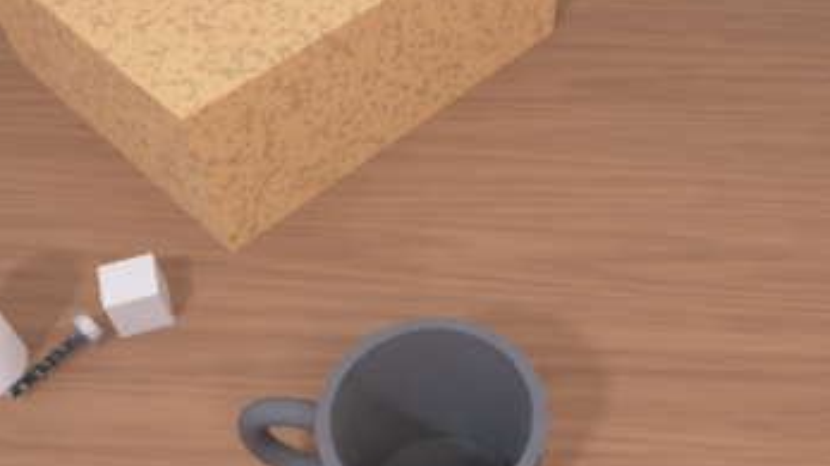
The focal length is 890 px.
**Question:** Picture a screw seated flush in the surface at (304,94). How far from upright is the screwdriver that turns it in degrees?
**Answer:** 90

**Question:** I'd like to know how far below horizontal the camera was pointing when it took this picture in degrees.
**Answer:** 50

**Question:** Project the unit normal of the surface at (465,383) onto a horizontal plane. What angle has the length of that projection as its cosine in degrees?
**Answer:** 3

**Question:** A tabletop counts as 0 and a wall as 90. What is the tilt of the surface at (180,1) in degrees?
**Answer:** 0

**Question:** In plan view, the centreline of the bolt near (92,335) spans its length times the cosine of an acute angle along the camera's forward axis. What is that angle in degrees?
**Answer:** 45

